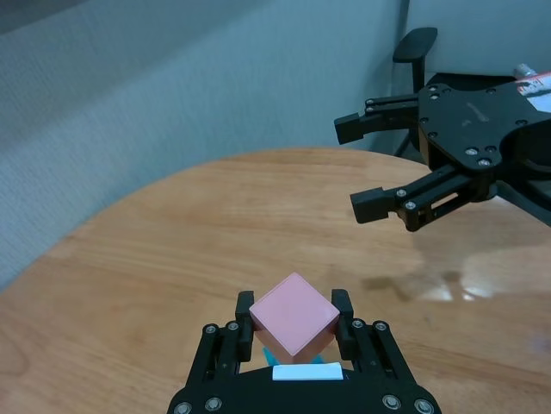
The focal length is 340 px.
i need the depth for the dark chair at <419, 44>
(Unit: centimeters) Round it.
98 cm
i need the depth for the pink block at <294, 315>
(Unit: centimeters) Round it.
15 cm
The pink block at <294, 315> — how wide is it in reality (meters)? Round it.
0.04 m
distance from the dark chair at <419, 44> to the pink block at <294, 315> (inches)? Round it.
42 in
